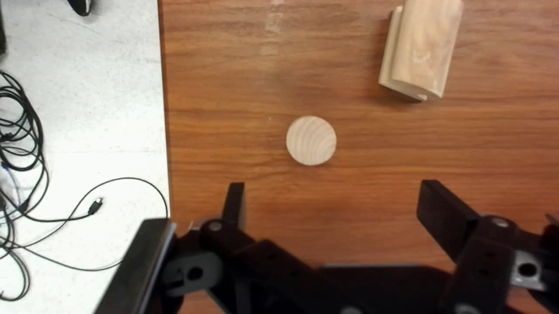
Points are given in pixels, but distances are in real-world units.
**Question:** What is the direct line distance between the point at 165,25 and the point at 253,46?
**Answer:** 2.4 inches

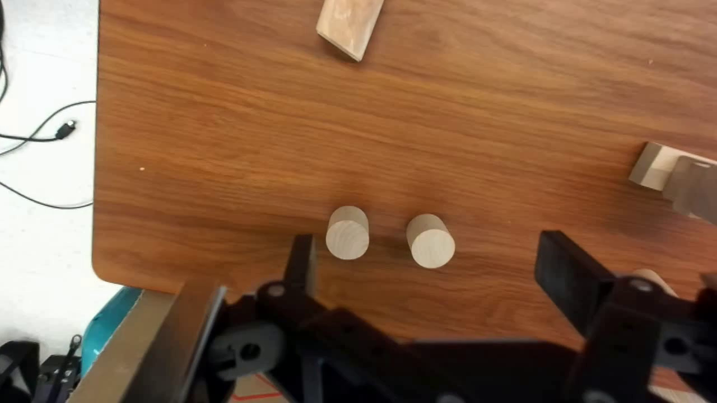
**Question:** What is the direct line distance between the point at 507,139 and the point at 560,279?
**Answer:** 6.2 inches

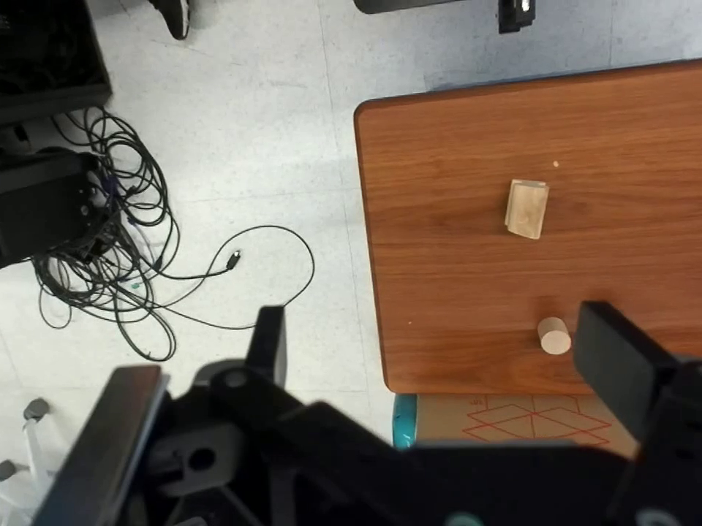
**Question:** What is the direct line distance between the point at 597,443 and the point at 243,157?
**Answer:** 43.8 inches

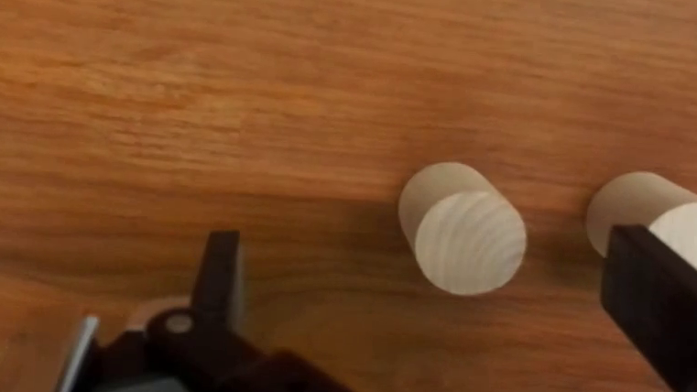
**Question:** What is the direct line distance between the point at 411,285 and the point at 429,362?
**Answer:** 1.1 inches

